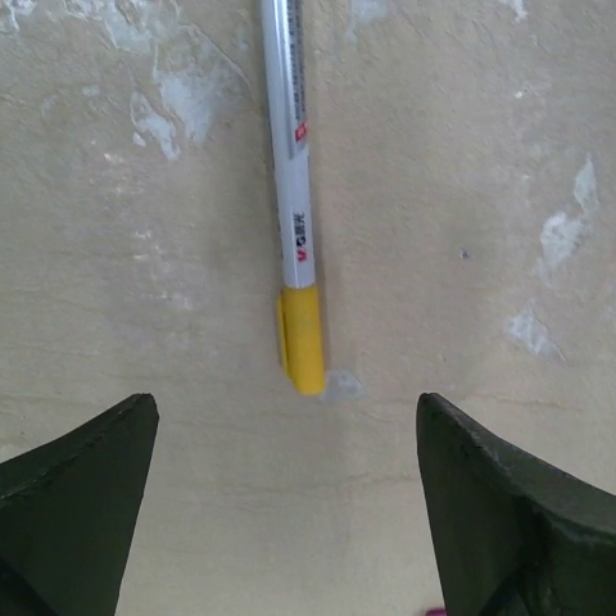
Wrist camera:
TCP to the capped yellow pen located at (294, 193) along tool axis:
5.2 cm
